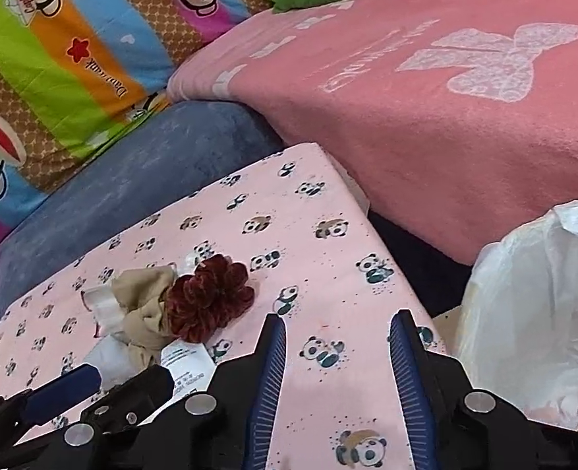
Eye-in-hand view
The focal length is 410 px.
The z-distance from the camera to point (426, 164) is 19.4 in.
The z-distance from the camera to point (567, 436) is 2.5 in.
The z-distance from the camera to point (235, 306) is 14.7 in.
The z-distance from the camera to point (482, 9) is 24.3 in.
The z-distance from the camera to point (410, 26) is 26.3 in.
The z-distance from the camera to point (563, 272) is 12.0 in.
